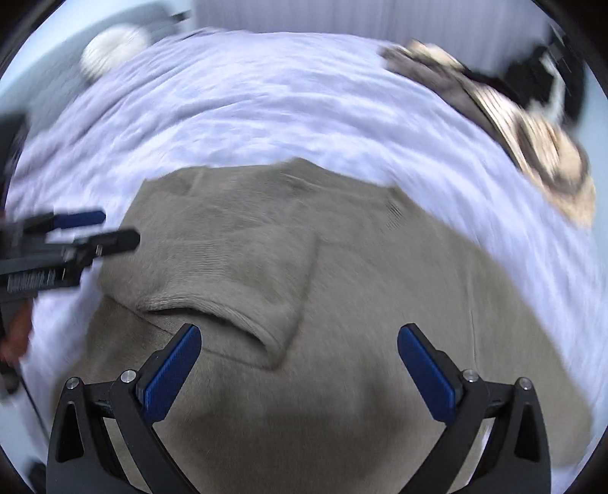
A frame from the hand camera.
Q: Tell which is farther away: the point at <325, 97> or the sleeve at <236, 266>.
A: the point at <325, 97>
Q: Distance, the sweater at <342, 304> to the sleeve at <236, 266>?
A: 90 millimeters
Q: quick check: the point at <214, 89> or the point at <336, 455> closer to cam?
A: the point at <336, 455>
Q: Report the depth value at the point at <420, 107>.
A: 322 millimeters
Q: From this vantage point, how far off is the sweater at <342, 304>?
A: 173 millimeters
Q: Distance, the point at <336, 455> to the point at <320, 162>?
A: 275 millimeters
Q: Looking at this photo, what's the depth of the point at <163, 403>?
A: 66 millimeters
